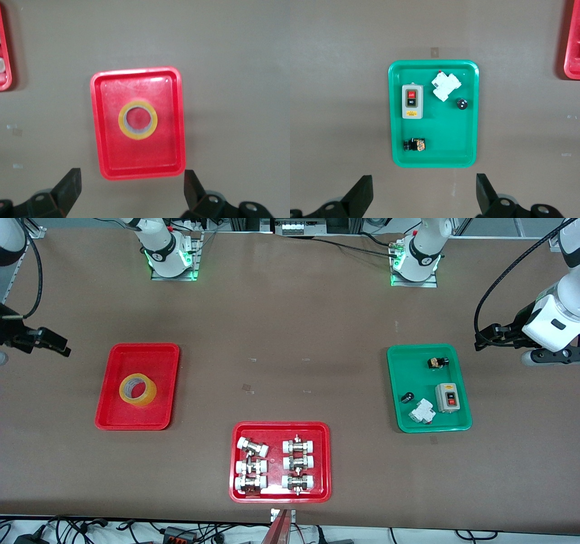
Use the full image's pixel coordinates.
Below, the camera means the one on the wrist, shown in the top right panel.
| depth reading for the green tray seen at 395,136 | 54.1 cm |
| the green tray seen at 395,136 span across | 26.5 cm |
